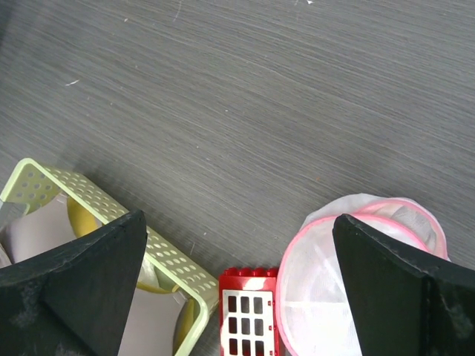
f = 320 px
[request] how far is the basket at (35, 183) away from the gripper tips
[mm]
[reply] 365 mm
